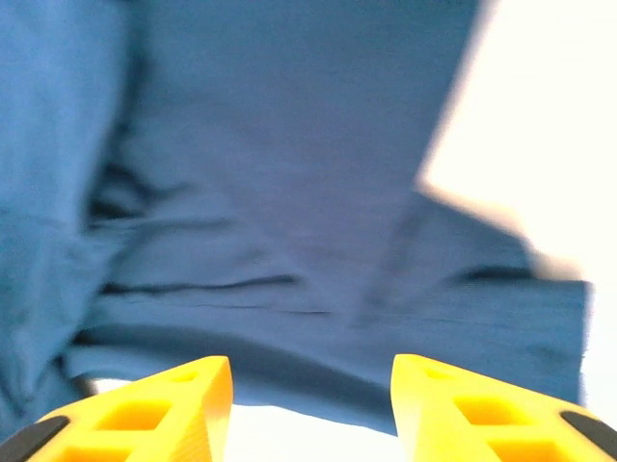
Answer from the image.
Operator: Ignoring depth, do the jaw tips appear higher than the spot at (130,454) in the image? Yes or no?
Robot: Yes.
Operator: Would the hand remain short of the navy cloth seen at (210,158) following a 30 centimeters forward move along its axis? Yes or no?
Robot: No.
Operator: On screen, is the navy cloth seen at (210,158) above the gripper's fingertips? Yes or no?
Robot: Yes.
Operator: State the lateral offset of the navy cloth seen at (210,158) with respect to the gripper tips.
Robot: Should be 5.3 centimeters left.
